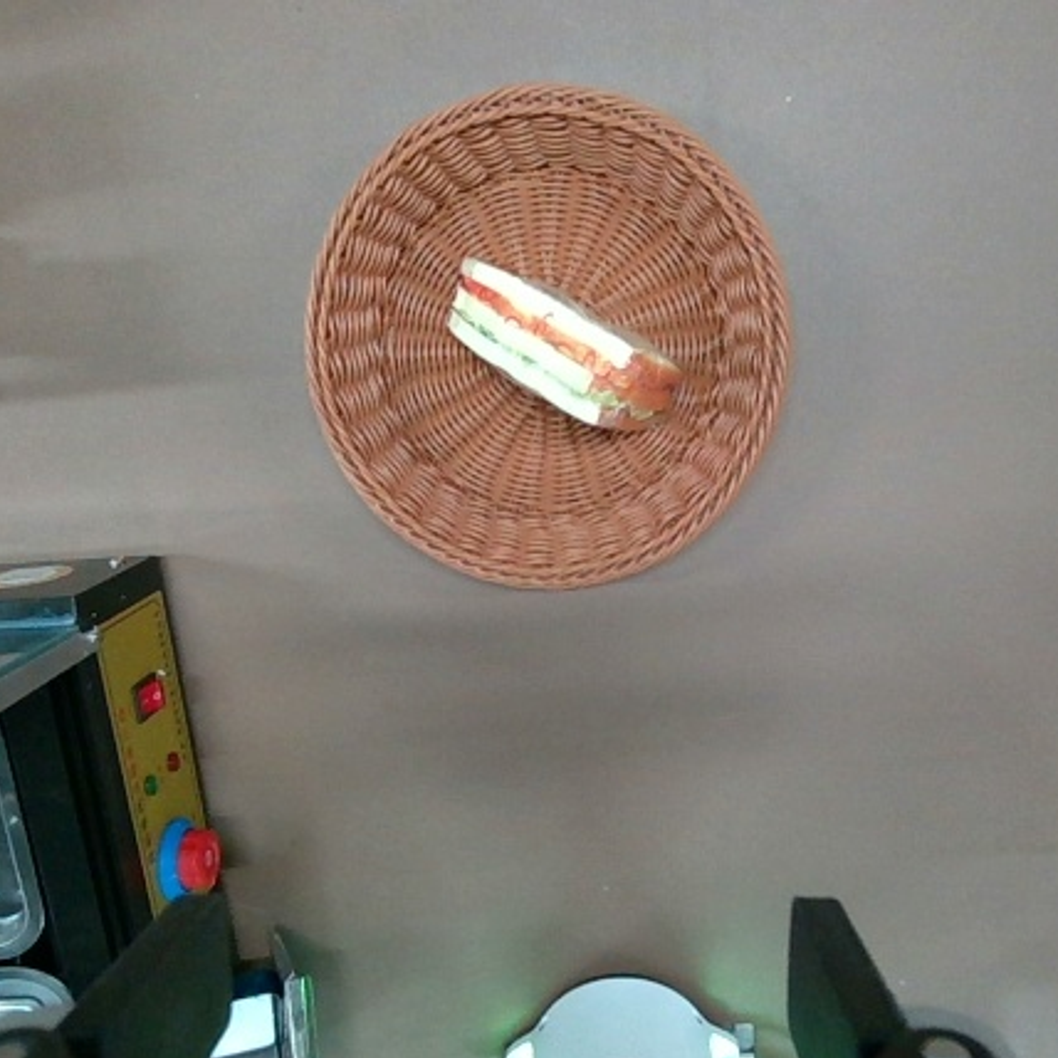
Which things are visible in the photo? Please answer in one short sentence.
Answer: The photo shows a sandwich in a round basket, a machine with a yellow control panel, dark gripper fingers, and a rounded pale object at the lower edge.
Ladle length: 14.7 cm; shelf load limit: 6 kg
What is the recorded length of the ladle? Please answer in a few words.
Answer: 14.7 cm
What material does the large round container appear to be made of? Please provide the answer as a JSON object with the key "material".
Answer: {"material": "woven wicker or a similar wicker-like material"}
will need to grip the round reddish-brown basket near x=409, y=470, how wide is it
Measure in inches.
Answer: 11.5
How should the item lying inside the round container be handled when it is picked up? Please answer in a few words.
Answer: Grip it gently, without squeezing.
